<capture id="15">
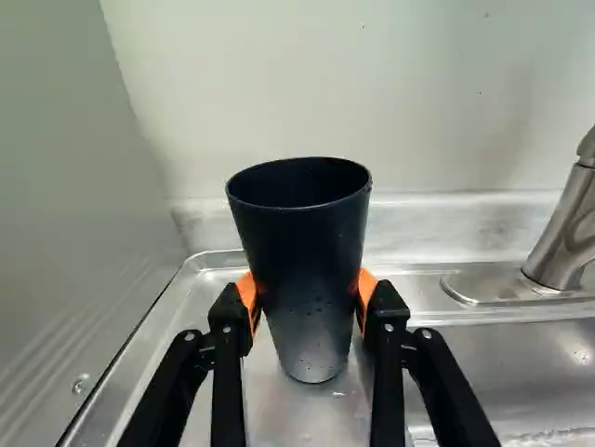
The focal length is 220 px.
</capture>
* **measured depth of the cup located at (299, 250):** 0.102 metres
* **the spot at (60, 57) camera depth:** 0.150 metres
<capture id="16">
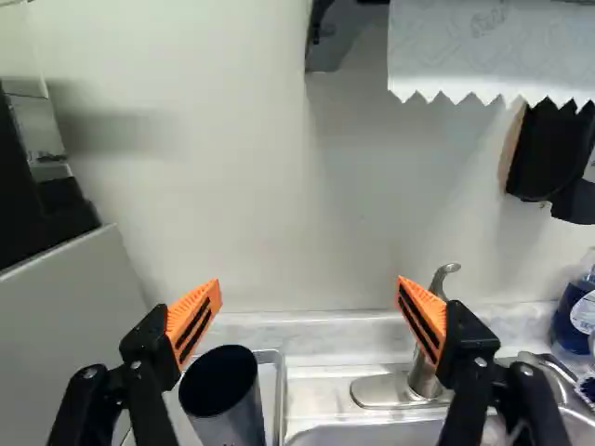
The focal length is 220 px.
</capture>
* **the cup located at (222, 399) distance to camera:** 0.310 metres
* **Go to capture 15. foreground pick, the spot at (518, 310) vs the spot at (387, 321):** the spot at (387, 321)
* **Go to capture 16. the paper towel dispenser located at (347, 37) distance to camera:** 0.213 metres
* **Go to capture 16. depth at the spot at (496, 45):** 0.159 metres
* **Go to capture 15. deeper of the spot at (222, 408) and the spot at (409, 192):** the spot at (409, 192)
